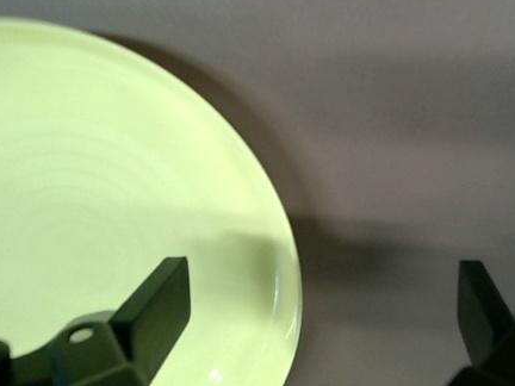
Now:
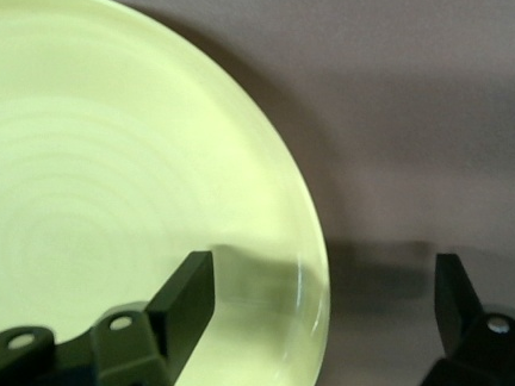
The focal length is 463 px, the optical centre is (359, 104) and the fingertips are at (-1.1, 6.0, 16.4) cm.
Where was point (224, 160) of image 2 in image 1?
[203, 165]
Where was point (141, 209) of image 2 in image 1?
[133, 209]
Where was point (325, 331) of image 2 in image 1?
[298, 298]
